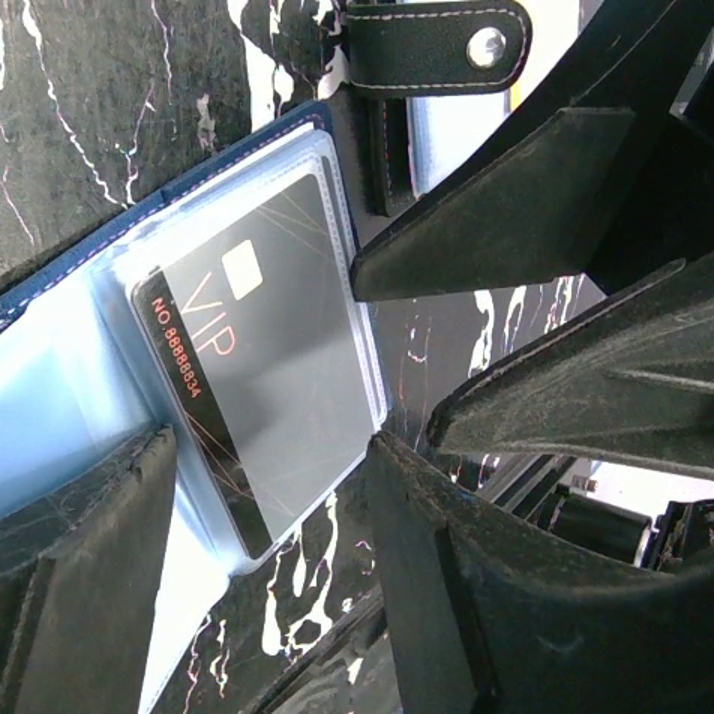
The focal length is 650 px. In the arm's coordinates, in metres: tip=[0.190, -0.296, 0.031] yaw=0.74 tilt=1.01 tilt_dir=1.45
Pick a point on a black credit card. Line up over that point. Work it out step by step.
Black credit card: pixel (267, 345)
Where the gripper would land: (243, 435)
Offset right in the image ≈ 0.008 m
Offset up in the image ≈ 0.022 m
Image right, in the arm's axes = (cos(yaw), sin(yaw)) = (cos(0.74), sin(0.74)) = (0.738, 0.674)
Image up, in the arm's axes = (-sin(yaw), cos(yaw)) = (-0.674, 0.738)
Move = offset right * image right + offset up * image up = 0.008 * (0.738, 0.674) + 0.022 * (-0.674, 0.738) = (-0.009, 0.022) m
Target = tip + move = (0.190, -0.296) + (-0.009, 0.022) = (0.181, -0.274) m
Length of the move = sqrt((-0.009)^2 + 0.022^2) = 0.024 m
Already lined up (within 0.02 m)? 0.024 >= 0.02, so no
